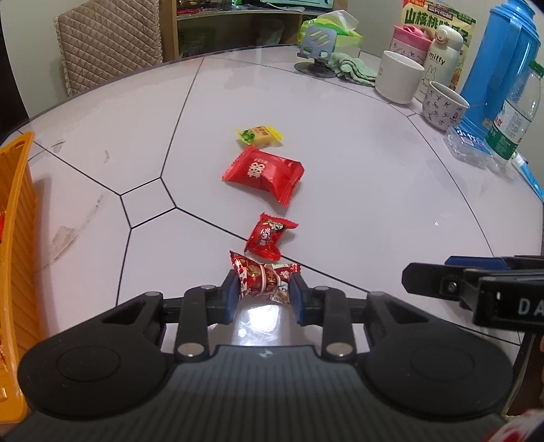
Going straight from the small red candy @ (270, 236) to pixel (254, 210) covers 4.3cm.
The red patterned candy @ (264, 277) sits 15.0cm from the camera.
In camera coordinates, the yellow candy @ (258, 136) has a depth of 26.3cm.
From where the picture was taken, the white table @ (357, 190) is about 24.6cm away.
